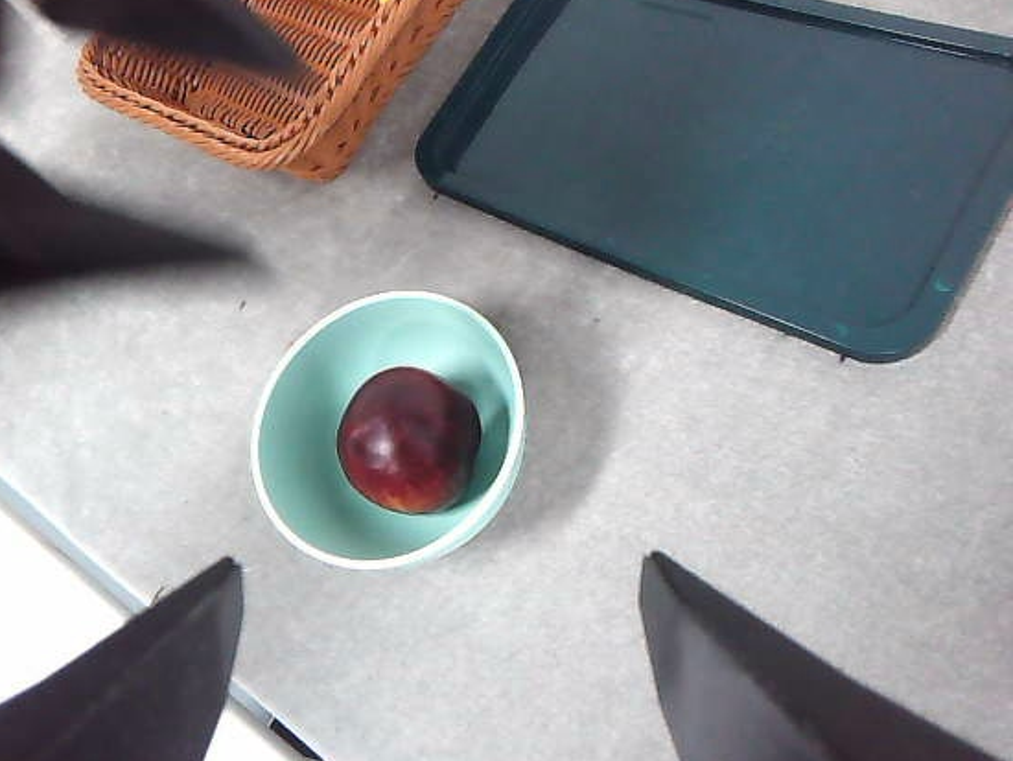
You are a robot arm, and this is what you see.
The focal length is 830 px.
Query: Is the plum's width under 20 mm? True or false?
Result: false
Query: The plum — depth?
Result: about 331 mm
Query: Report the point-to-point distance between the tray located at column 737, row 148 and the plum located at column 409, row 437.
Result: about 209 mm
